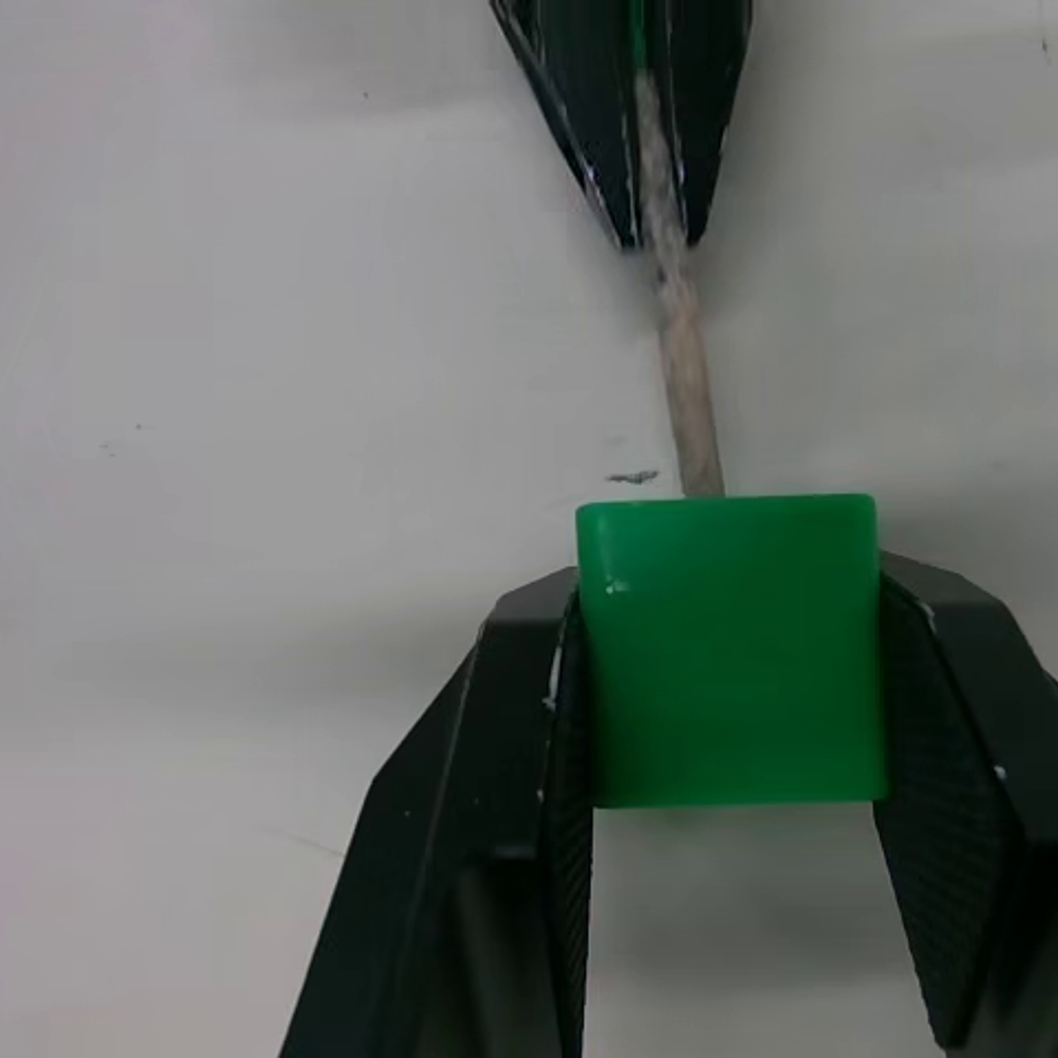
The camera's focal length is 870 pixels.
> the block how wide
2.6 centimeters
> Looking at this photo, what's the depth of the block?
8.0 centimeters
